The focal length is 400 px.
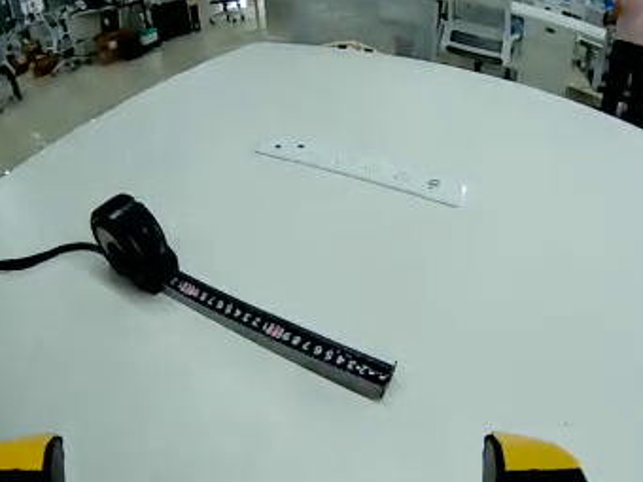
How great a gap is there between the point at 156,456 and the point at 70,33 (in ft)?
17.84

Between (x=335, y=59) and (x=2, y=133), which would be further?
(x=2, y=133)

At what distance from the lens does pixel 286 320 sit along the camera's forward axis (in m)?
0.33

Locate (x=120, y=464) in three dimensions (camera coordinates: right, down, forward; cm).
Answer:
(-14.6, 16.7, 23.7)

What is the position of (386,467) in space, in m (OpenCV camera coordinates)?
(0.049, 0.158, 0.247)

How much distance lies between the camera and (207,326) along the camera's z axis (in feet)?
1.11

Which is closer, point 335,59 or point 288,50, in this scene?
point 335,59

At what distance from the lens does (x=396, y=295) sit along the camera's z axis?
367 millimetres

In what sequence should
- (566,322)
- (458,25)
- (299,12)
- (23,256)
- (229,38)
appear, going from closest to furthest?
1. (566,322)
2. (23,256)
3. (299,12)
4. (458,25)
5. (229,38)

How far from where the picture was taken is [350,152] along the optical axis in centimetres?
56.9

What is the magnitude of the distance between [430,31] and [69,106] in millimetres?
3263

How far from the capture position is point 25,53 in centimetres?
377.7

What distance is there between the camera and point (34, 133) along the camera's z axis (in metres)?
2.60

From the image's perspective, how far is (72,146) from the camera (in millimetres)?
637

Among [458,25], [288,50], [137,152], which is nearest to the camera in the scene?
[137,152]

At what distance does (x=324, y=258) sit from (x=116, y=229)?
20.5 centimetres

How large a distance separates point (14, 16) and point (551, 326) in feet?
20.82

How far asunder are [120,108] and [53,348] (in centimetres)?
62.8

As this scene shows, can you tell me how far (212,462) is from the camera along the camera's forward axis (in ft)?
0.81

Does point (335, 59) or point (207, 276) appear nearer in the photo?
point (207, 276)

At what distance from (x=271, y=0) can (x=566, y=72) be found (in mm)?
4368

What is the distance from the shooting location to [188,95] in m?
0.79

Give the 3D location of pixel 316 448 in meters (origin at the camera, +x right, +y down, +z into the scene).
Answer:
(-0.001, 0.147, 0.258)
